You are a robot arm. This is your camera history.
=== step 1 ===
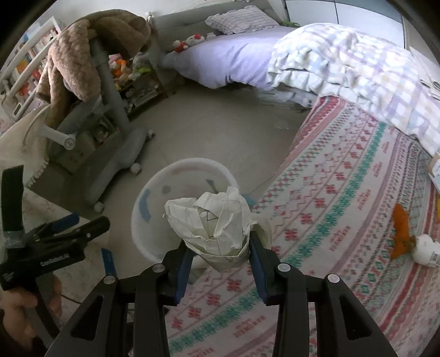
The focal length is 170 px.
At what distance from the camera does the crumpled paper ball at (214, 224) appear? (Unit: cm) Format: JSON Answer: {"estimate_cm": 10.7}
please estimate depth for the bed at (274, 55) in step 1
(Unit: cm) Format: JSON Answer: {"estimate_cm": 35.2}
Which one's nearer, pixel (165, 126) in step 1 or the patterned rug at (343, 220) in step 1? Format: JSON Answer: {"estimate": "patterned rug at (343, 220) in step 1"}
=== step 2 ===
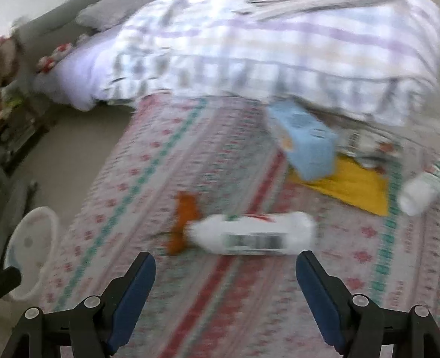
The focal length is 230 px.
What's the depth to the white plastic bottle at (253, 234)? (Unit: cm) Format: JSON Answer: {"estimate_cm": 19.3}
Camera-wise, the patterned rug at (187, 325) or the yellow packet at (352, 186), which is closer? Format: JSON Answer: {"estimate": "patterned rug"}
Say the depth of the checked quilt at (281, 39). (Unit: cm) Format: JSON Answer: {"estimate_cm": 25.1}
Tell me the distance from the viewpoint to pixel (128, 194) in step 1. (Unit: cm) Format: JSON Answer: {"estimate_cm": 75.5}
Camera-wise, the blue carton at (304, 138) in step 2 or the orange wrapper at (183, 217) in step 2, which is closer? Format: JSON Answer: {"estimate": "blue carton"}
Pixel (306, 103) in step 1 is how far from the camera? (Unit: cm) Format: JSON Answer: {"estimate_cm": 42.3}
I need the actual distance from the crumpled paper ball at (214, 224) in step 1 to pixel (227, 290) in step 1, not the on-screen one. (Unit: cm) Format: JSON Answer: {"estimate_cm": 10.2}
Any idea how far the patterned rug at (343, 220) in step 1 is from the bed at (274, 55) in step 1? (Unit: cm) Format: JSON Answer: {"estimate_cm": 47.1}
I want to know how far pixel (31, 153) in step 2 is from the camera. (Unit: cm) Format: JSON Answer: {"estimate_cm": 122.0}
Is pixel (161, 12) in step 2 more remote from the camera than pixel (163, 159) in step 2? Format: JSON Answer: {"estimate": true}
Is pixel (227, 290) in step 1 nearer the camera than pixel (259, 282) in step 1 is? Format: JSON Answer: {"estimate": false}
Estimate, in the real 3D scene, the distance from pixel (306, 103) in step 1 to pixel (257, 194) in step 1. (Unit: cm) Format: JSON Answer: {"estimate_cm": 34.6}
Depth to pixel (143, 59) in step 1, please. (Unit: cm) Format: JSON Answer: {"estimate_cm": 96.6}
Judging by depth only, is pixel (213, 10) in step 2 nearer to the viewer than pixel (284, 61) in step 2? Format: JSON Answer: {"estimate": false}
